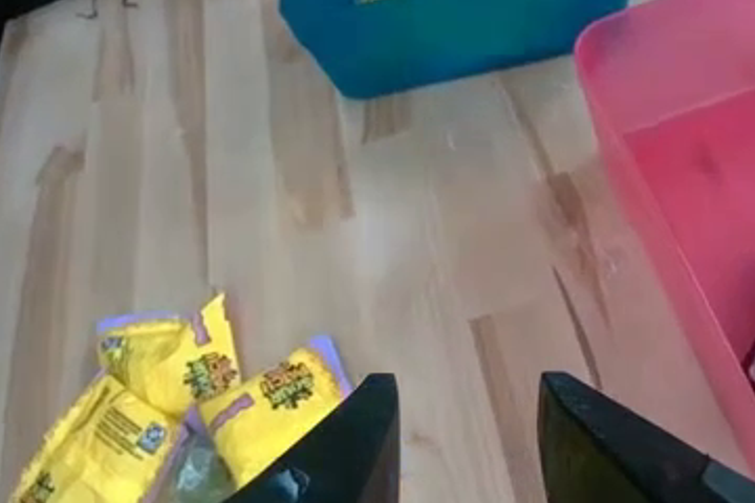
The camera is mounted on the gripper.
[INFO] finger-to-teal bin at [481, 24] gap: 29.5 cm
